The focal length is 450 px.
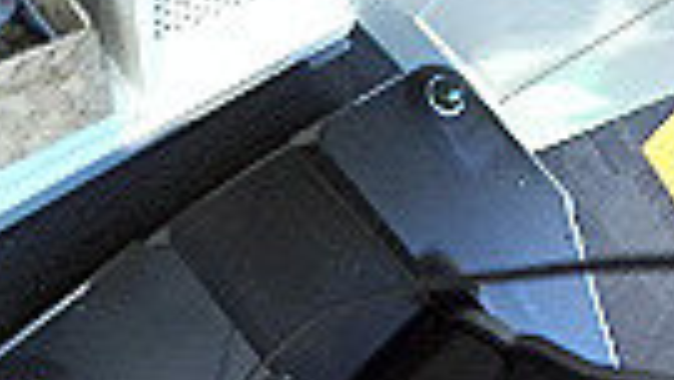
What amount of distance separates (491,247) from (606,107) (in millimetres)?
281

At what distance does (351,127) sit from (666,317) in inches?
37.91

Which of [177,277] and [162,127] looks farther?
[162,127]

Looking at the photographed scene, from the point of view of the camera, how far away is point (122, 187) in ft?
2.209

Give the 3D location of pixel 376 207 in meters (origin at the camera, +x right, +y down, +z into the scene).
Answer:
(0.045, 0.020, 0.501)

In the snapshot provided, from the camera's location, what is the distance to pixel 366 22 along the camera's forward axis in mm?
826

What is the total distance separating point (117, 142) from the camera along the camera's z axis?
61.8cm

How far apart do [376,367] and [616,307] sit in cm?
77.7

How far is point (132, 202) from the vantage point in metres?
0.674

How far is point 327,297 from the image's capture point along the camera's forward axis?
1.567ft

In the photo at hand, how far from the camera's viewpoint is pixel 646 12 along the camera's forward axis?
508 millimetres

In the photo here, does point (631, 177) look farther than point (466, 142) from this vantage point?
Yes

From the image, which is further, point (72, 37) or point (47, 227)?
point (47, 227)

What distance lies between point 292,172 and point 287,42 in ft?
1.072

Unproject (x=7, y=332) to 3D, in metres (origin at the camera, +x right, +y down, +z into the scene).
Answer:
(-0.431, 0.187, 0.582)

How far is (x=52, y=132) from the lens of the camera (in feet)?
1.784

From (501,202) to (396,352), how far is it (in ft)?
0.747

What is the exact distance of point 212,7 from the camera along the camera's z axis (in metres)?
0.731

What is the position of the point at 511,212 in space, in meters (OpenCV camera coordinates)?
(0.215, 0.028, 0.547)

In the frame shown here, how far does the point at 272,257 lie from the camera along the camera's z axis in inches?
19.12

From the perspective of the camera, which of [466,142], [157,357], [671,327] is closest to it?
[157,357]

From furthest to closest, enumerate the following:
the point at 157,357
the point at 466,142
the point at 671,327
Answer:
the point at 671,327 → the point at 466,142 → the point at 157,357

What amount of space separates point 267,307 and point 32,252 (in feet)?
1.239
